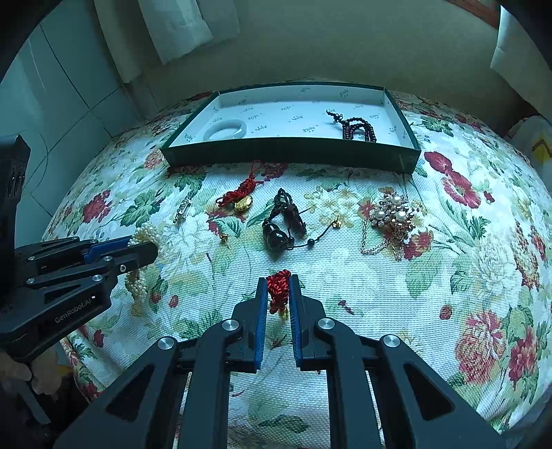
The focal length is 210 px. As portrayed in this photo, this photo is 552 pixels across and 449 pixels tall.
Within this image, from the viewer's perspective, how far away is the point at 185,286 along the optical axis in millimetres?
170

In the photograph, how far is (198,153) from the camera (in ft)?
0.809

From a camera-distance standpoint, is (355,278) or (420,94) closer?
(355,278)

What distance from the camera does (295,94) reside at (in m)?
0.337

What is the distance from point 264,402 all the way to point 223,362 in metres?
0.089

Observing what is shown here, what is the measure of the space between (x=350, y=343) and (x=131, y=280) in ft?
0.509

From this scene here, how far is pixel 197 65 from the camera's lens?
49.4 cm

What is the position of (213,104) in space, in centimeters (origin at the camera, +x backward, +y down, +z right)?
(-35.2, -25.2, -12.8)

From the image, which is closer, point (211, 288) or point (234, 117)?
point (211, 288)

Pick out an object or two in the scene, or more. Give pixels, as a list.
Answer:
- soft red knotted cord (279,286)

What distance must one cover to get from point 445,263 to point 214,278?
0.204 meters

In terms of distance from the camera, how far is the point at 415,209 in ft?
0.587

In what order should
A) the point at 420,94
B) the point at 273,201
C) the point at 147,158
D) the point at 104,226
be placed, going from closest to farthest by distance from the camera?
1. the point at 273,201
2. the point at 104,226
3. the point at 147,158
4. the point at 420,94

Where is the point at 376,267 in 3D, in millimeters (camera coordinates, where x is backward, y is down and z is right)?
(-154, 28, 78)

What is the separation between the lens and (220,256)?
0.598ft

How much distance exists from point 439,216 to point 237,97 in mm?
404

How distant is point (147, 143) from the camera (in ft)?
1.177

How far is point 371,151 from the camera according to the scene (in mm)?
196
